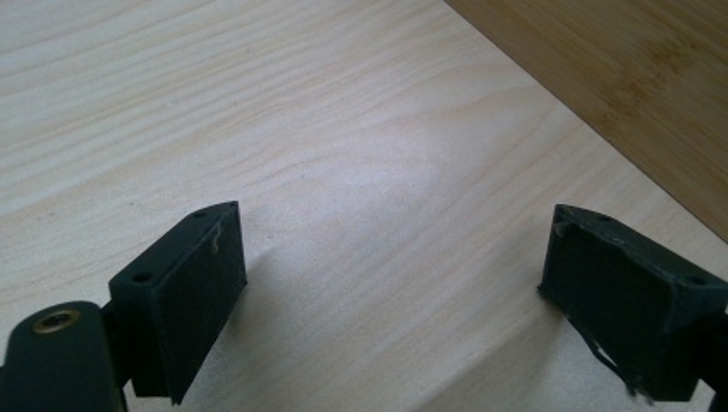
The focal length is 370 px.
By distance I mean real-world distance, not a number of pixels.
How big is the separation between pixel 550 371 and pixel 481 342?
0.056ft

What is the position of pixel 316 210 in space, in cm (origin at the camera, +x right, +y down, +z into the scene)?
(-1.4, 0.1, 11.0)

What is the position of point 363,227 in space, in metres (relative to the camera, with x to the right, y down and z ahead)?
(0.000, 0.006, 0.107)

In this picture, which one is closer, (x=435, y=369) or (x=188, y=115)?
(x=435, y=369)

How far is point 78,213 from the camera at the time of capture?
0.361ft

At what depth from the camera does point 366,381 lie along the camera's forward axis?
8.9cm

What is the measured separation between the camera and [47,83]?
0.135 metres

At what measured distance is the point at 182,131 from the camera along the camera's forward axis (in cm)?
12.5

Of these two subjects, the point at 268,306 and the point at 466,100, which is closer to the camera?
the point at 268,306

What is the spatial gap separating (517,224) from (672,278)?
4.9cm

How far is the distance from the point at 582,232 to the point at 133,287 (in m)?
0.084

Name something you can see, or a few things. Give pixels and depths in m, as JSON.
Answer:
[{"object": "box wall", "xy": [636, 78], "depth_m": 0.104}]

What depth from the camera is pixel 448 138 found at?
12.2cm

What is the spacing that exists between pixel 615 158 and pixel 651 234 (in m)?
0.026

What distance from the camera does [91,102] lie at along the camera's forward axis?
13.1cm

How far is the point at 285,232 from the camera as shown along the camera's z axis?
0.107 m

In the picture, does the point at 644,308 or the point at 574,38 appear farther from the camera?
the point at 574,38

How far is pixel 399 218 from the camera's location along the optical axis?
0.109 meters
